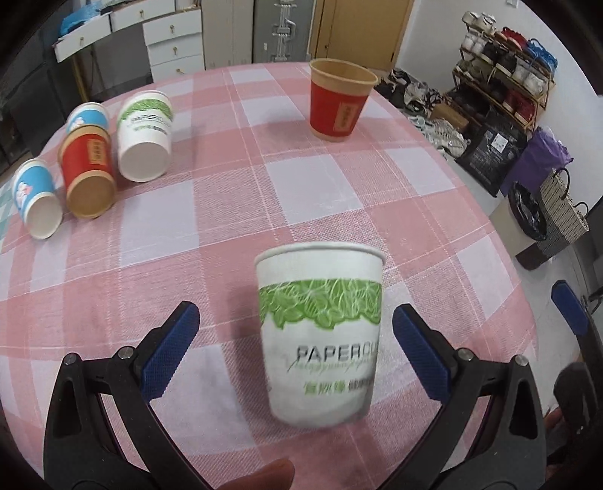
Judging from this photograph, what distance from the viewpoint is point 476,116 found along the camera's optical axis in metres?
1.032

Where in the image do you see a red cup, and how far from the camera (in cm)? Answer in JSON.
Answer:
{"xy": [340, 102], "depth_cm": 20.5}

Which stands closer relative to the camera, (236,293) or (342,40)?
(236,293)

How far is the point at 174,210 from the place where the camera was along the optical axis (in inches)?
7.31

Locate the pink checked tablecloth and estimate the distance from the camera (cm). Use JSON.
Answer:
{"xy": [264, 196], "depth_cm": 20.2}

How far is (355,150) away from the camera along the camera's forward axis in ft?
0.827

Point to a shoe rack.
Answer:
[505, 68]

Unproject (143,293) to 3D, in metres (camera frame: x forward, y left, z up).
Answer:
(0.145, 0.115, -0.043)

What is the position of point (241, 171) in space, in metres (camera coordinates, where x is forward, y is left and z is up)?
(0.215, 0.053, 0.064)

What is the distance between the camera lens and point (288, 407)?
0.283 ft

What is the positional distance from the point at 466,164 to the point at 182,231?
1.459 m

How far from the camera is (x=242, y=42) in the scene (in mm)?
1028

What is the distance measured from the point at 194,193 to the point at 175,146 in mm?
86

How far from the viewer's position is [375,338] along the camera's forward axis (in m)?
0.099

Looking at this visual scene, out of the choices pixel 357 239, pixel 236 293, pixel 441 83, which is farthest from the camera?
pixel 441 83

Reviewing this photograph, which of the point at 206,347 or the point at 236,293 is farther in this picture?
the point at 236,293

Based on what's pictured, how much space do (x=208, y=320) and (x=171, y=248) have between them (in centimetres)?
6.6

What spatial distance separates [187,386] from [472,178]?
4.973ft

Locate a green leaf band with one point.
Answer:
(320, 302)

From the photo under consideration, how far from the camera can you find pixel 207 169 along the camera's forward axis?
0.214 metres

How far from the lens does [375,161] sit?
0.808ft
